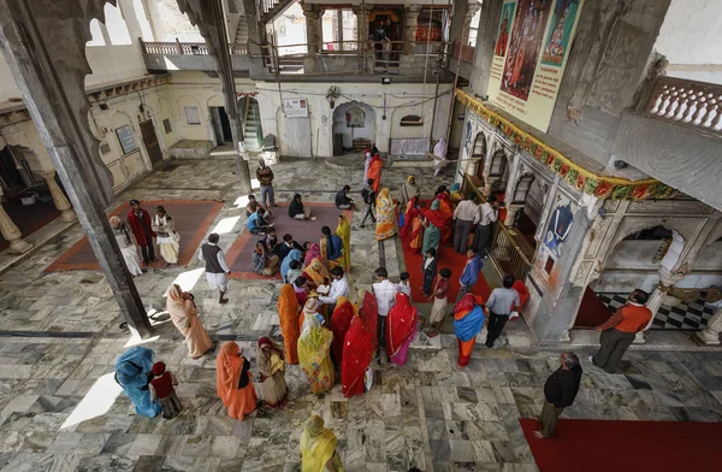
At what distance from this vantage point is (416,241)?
8.73m

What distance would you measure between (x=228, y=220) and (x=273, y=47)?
22.1 ft

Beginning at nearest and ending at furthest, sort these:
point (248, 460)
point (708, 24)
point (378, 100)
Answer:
1. point (708, 24)
2. point (248, 460)
3. point (378, 100)

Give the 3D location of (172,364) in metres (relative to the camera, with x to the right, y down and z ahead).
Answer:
(-3.12, 2.12, 5.86)

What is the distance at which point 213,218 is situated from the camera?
34.7 feet

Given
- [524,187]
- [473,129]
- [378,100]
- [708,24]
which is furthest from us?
[378,100]

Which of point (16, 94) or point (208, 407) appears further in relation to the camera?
point (16, 94)

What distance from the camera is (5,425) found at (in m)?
4.95

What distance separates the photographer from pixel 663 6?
376 cm

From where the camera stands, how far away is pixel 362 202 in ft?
38.0

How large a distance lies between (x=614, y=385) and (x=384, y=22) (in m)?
16.5

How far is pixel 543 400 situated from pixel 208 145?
15.9m

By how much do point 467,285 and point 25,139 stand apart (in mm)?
11209

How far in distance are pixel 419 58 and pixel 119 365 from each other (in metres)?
13.7

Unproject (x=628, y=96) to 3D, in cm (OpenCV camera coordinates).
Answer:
(322, -167, 426)

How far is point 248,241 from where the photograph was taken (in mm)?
9414

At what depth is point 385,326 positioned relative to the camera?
5.77 meters

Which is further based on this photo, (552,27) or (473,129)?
(473,129)

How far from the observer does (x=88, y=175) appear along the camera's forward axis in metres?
5.17

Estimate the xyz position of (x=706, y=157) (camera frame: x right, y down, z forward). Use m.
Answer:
(3.07, -0.70, 3.14)

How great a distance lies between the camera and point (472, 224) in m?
8.41

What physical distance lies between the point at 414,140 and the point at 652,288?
994 centimetres
